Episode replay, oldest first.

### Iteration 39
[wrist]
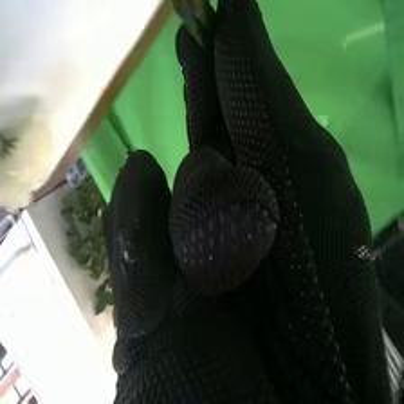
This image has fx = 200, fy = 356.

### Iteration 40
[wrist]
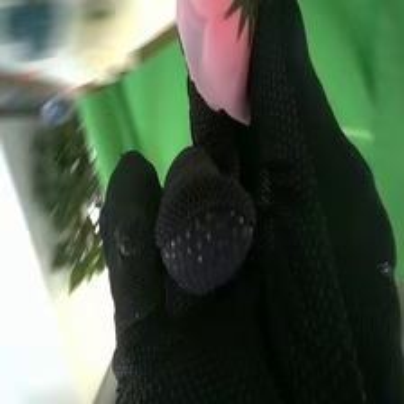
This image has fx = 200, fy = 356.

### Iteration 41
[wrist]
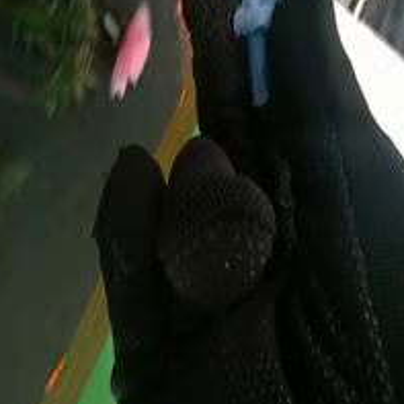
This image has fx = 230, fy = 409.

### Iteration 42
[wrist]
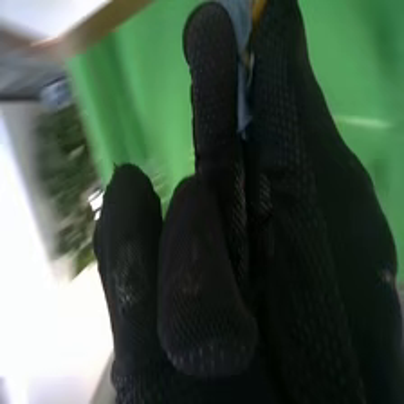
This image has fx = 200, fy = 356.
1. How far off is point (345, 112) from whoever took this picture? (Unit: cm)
114.3 cm.
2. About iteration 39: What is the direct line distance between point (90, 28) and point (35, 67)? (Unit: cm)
roughly 5.9 cm
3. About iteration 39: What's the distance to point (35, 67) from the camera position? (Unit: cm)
About 20.7 cm from the camera.
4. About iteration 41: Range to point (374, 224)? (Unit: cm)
It's about 6.2 cm away.
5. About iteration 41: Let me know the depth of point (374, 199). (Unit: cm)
The depth is 6.3 cm.
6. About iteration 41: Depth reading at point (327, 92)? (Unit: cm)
Somewhere near 6.8 cm.
